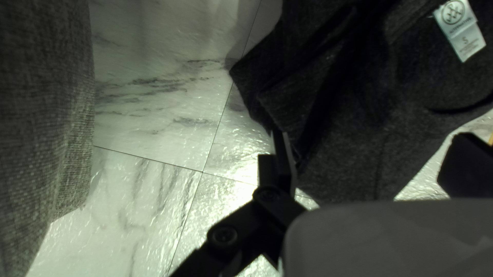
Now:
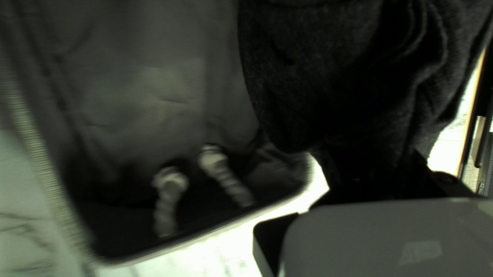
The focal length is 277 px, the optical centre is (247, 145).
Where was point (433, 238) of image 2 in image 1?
on the gripper
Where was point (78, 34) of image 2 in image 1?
out of view
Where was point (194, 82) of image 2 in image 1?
out of view
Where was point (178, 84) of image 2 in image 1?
out of view
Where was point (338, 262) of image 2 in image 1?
on the gripper
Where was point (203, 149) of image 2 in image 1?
out of view
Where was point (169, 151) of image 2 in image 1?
out of view
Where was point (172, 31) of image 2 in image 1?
out of view
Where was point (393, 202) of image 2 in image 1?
on the gripper
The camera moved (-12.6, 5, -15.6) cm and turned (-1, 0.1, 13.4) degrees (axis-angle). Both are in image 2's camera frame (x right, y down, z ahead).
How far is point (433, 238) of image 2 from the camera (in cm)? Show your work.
Match in image 1: it moves with the camera, so can't triangulate
Depth by eye ≈ 6.7 cm
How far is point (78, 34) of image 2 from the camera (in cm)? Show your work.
Match in image 1: out of view, so can't triangulate
Depth by eye ≈ 25.9 cm
